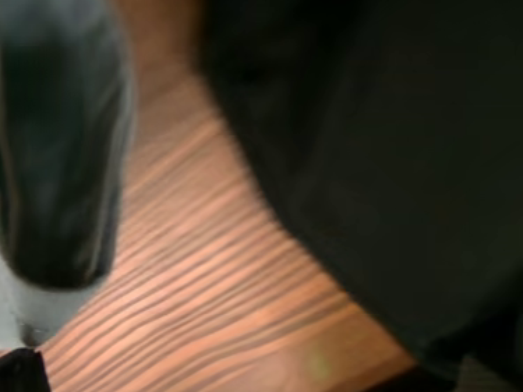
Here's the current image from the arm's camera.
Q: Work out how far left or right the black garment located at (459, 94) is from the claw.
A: Right 9 centimetres.
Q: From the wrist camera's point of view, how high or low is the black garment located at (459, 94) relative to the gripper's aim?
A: Up 4 centimetres.
